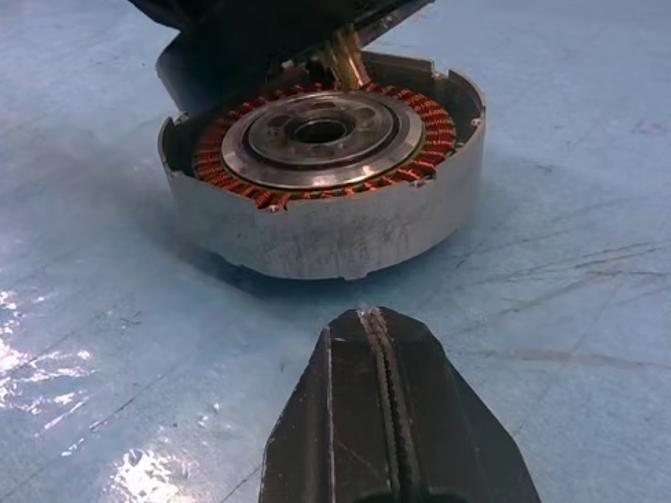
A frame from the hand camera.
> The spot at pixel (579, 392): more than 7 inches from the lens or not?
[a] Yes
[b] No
b
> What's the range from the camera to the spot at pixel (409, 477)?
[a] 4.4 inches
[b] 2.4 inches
b
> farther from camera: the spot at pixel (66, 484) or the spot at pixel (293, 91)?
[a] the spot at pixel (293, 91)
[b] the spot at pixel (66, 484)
a
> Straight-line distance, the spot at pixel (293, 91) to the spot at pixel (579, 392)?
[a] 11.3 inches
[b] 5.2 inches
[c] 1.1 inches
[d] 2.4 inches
b
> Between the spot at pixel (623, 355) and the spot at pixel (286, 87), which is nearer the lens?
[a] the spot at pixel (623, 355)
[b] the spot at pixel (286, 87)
a
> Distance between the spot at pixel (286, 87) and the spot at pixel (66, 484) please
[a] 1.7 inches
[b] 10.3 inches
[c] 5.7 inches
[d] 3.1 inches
c
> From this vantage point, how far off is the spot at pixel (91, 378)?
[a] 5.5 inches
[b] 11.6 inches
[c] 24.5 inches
a
